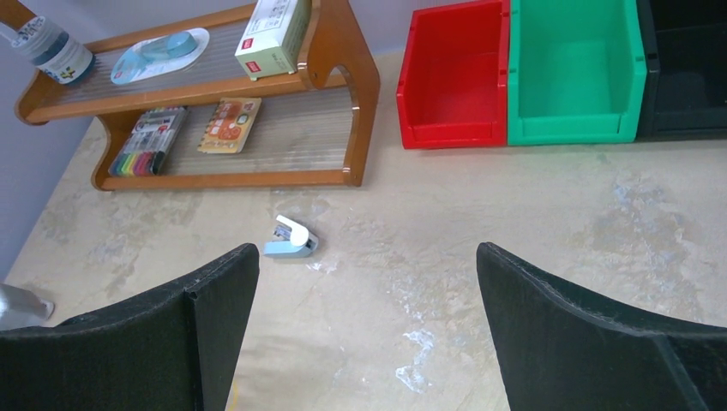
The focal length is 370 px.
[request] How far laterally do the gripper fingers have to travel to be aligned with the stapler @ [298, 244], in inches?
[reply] left 3.3 inches
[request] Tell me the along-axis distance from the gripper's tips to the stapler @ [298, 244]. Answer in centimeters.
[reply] roughly 16.7 centimeters
